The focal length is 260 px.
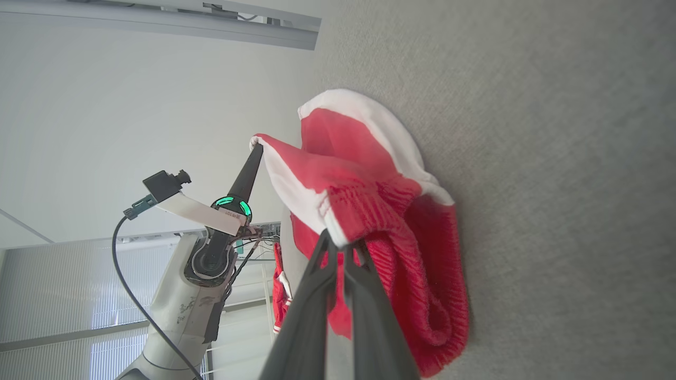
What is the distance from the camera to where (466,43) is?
0.12m

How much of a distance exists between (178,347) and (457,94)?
0.37 meters

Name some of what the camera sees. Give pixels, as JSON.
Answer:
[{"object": "garment", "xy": [391, 210]}]

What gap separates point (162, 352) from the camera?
0.29 meters

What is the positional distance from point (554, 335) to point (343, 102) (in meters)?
0.17

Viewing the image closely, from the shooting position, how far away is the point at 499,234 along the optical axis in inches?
4.50

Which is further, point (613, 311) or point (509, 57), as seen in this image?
point (509, 57)

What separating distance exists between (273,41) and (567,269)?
66.9 centimetres

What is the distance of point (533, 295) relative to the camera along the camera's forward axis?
103mm

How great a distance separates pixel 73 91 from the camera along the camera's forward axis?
59.5 centimetres

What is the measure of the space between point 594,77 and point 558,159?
0.03m

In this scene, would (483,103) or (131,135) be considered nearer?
(483,103)

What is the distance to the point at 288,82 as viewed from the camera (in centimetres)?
71.2

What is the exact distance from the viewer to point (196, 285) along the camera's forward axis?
0.30 meters

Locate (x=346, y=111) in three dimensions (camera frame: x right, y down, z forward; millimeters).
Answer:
(7, -57, 191)

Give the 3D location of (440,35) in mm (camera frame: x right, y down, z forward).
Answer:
(55, -82, 137)

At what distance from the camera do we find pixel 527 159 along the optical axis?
0.336 ft

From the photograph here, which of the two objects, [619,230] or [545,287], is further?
[545,287]
